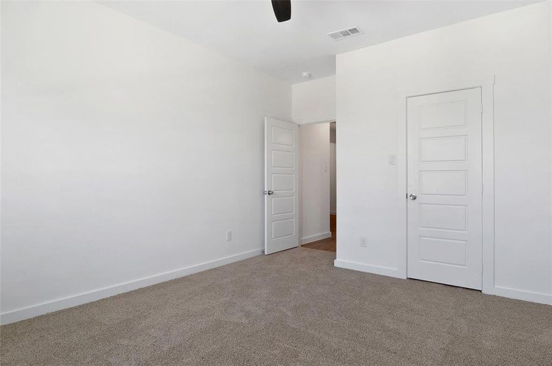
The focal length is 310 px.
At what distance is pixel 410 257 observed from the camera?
3529 millimetres

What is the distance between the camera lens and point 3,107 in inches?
94.0

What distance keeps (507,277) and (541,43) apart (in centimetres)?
219

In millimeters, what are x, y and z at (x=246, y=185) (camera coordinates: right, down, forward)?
(-422, 30, 4457)

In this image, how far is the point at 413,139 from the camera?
350 centimetres

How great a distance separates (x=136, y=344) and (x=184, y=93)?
2637mm

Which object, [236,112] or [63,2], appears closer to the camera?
[63,2]

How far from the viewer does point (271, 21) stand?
3.16 meters

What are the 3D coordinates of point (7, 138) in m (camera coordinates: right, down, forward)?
(-2.06, -0.34, 2.40)

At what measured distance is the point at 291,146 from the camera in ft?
16.5

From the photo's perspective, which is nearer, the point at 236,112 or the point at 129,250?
the point at 129,250

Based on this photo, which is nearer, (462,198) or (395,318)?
(395,318)

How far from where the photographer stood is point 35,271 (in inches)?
101

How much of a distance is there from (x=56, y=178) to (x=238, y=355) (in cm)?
209

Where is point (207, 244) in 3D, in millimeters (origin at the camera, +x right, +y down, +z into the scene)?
(-851, 775, 3910)

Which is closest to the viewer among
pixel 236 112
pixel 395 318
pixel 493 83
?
pixel 395 318

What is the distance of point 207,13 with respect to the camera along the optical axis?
305cm

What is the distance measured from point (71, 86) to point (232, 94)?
6.41 ft

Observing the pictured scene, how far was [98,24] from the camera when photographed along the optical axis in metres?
2.91

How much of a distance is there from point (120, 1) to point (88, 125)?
118 centimetres

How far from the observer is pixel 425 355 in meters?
1.96

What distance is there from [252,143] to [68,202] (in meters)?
2.46

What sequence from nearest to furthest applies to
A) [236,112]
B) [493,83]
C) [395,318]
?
[395,318] < [493,83] < [236,112]
